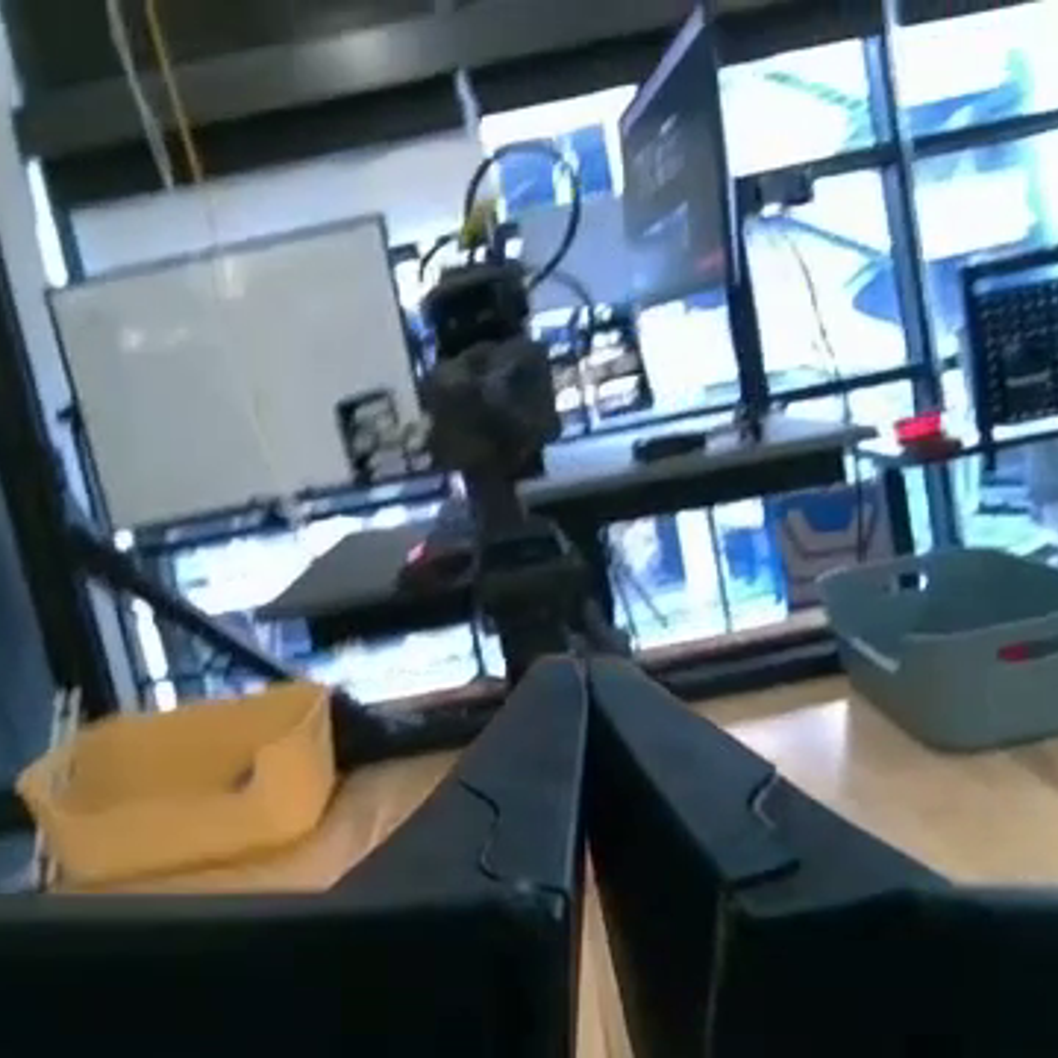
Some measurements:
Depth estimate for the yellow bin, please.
around 0.63 m
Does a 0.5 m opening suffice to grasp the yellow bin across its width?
yes
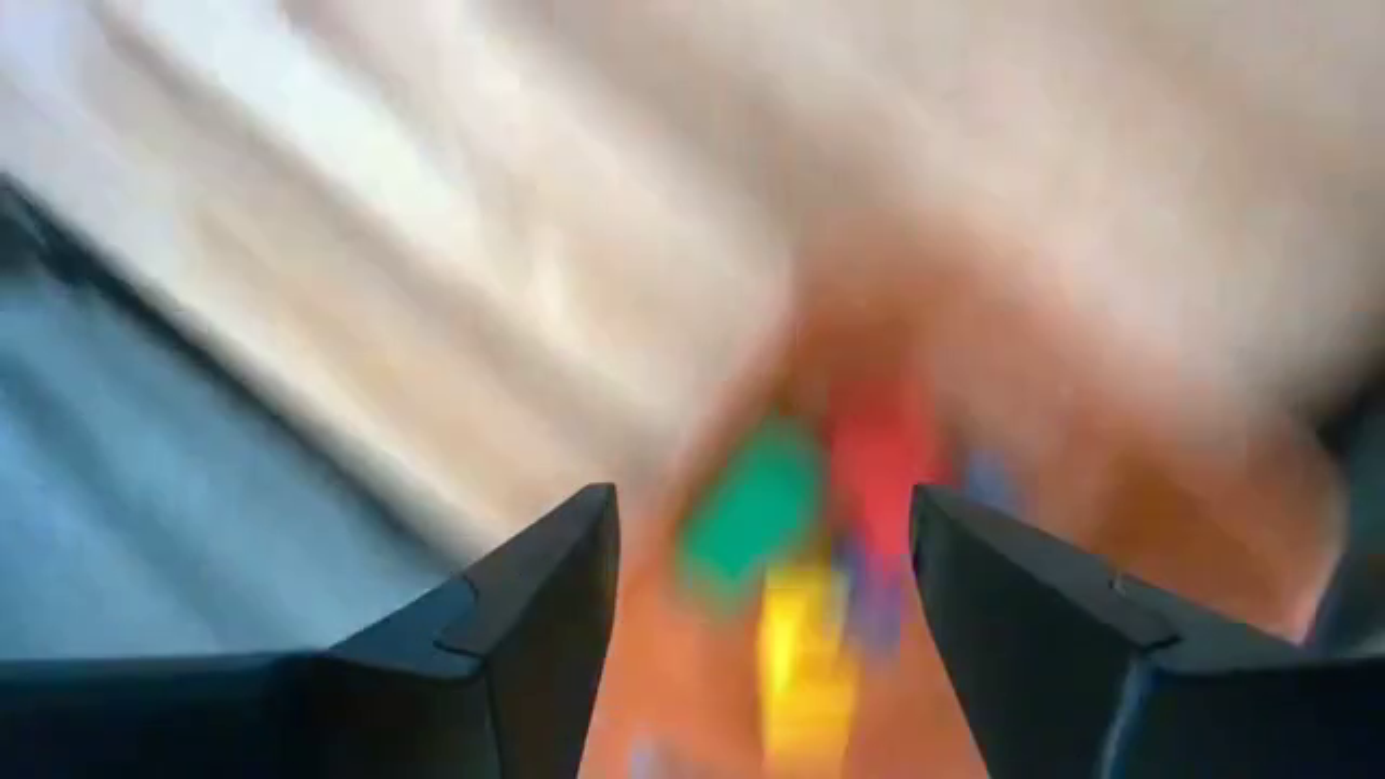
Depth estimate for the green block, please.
around 0.25 m
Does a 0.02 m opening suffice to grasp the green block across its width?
no
